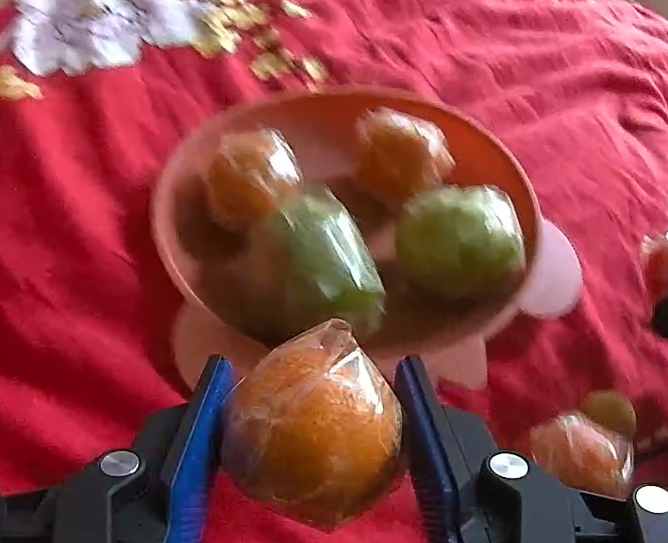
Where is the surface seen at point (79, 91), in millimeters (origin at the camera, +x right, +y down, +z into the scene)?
(-127, -89, 215)

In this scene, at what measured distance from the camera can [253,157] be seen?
0.598ft

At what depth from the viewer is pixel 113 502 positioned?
2.65 inches

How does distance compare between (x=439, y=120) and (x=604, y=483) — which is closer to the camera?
(x=604, y=483)

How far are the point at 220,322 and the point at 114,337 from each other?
36 millimetres

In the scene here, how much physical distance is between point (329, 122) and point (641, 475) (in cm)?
20.4

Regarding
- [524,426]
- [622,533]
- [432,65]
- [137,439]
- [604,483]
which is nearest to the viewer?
[622,533]

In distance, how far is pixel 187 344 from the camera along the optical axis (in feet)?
0.491

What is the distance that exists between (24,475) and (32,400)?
0.026m

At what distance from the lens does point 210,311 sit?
15.5 centimetres

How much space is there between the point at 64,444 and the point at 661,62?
49.8 centimetres

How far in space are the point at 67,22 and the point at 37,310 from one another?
0.213 meters

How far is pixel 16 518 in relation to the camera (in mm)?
63

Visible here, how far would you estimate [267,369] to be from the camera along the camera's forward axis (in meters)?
0.099

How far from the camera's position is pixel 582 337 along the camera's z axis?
18.8 cm

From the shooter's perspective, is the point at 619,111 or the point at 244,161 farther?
the point at 619,111

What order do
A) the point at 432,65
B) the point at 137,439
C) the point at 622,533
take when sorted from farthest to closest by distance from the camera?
the point at 432,65
the point at 137,439
the point at 622,533

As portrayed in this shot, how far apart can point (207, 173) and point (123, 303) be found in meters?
0.059

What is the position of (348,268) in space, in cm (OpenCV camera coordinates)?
(0.4, -0.1, 15.2)

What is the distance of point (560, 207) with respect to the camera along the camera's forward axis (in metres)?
0.221

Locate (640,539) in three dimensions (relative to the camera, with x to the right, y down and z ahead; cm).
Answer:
(4.8, 4.2, 5.9)

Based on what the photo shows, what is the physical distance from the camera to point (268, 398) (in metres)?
0.092

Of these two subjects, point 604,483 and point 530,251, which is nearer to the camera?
point 604,483
